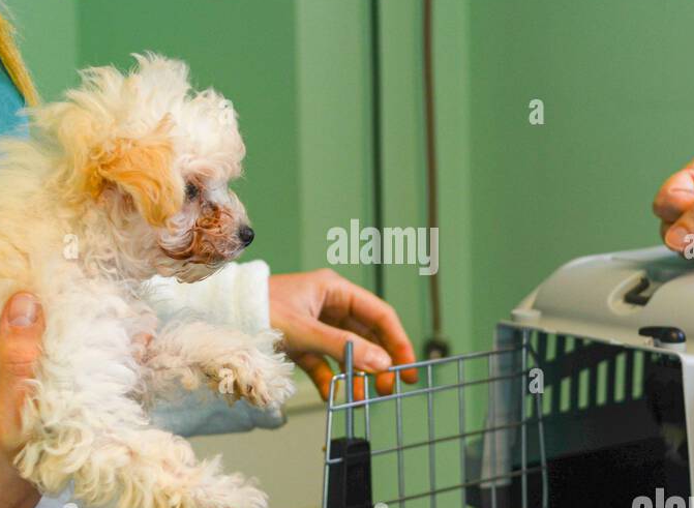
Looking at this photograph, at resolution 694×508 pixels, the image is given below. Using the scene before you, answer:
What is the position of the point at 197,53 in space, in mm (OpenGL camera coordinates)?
(-235, 314, -1920)

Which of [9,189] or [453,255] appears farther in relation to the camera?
[453,255]

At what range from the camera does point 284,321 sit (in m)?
0.93

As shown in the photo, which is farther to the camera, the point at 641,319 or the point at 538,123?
the point at 538,123

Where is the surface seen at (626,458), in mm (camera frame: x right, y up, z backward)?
(262, -192, -1122)

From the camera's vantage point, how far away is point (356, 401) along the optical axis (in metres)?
0.94

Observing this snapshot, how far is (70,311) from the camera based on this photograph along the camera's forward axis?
27.2 inches

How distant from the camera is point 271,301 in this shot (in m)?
0.94

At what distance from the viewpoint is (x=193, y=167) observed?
734 mm

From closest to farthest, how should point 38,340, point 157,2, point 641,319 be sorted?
point 38,340
point 641,319
point 157,2

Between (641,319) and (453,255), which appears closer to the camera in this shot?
(641,319)

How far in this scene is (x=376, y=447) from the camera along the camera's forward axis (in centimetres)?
226

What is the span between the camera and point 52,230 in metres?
0.72

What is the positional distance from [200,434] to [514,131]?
1.30 meters

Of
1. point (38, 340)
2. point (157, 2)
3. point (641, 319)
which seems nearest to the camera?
point (38, 340)

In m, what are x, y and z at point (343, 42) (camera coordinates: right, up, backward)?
(0.00, 0.34, -2.00)

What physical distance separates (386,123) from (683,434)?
3.91 feet

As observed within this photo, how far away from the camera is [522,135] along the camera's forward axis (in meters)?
2.08

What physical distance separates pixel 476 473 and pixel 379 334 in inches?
9.5

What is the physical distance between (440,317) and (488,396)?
39.7 inches

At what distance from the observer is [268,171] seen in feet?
6.47

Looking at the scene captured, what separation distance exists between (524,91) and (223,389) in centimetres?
141

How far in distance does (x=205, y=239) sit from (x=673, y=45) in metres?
1.24
